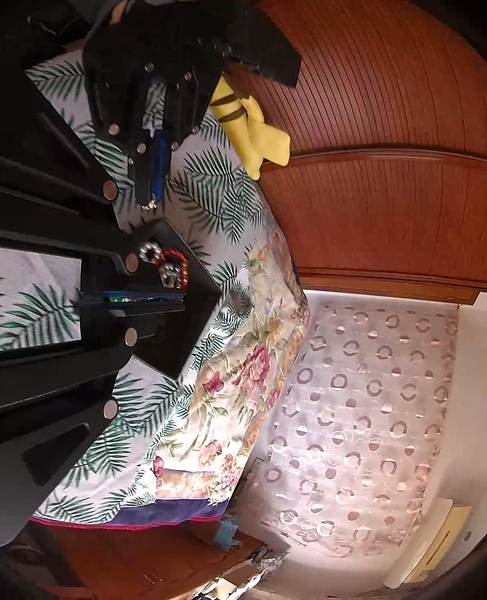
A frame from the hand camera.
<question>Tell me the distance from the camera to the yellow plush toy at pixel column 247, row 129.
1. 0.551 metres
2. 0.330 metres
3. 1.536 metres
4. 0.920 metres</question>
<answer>1.</answer>
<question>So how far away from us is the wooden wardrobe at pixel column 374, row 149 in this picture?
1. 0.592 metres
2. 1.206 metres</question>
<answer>1.</answer>
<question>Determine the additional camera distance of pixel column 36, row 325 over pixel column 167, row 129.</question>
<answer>0.021 metres.</answer>
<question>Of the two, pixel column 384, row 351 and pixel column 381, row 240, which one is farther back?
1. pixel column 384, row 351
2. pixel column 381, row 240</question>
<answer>1.</answer>
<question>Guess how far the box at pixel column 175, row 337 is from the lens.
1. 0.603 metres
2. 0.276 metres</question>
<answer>2.</answer>
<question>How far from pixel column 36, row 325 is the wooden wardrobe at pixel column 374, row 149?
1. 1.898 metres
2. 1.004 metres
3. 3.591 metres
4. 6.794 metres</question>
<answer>2.</answer>
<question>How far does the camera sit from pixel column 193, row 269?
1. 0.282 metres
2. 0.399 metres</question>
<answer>1.</answer>
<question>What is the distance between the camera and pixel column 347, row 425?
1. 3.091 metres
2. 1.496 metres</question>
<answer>2.</answer>
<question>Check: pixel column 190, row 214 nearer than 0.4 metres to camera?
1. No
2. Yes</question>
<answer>2.</answer>
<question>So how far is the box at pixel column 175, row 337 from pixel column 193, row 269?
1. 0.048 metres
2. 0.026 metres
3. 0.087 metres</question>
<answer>3.</answer>
